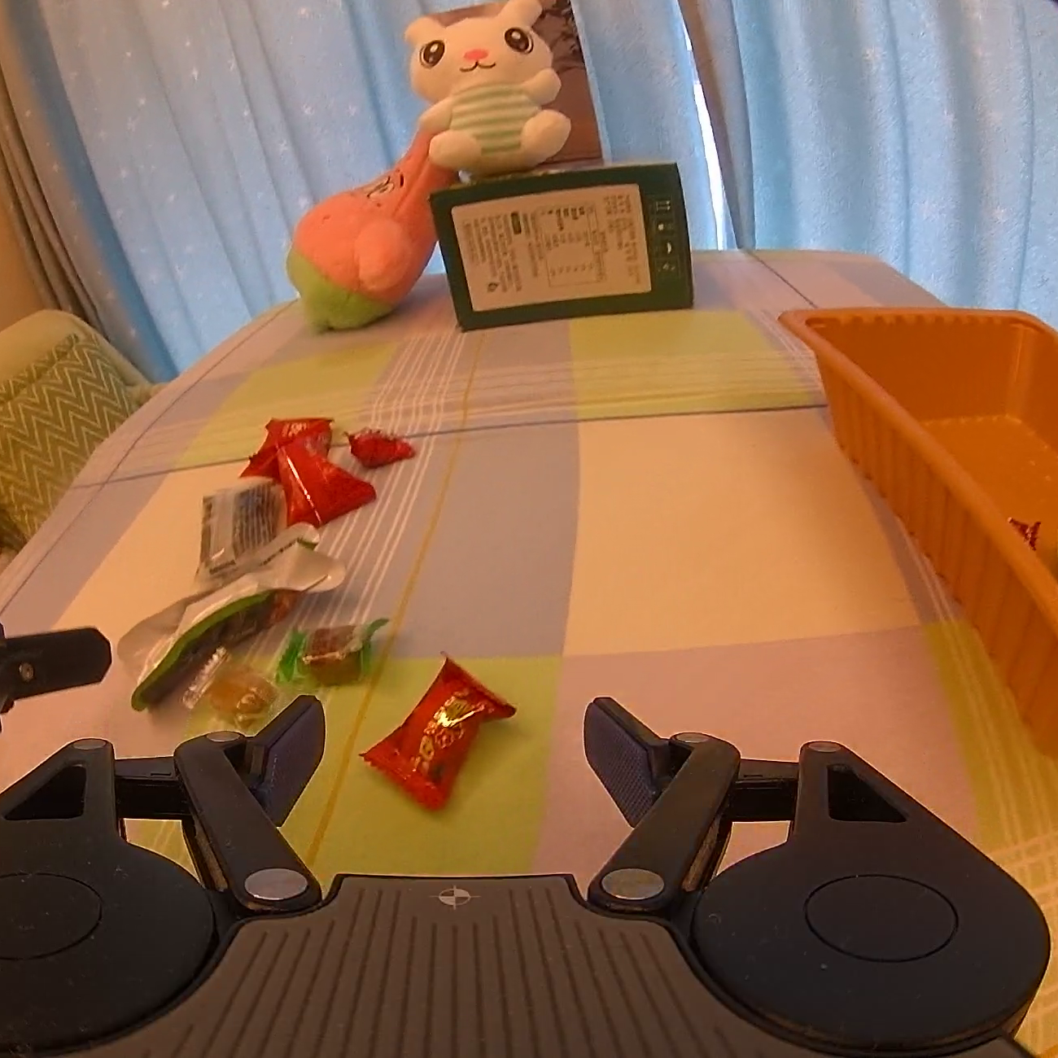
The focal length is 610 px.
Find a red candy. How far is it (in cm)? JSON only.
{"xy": [439, 729], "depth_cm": 19.1}
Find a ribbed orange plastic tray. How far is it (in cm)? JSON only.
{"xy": [944, 489], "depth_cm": 16.5}
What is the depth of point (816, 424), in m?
0.295
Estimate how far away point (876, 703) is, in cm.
16.7
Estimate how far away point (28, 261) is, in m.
1.168
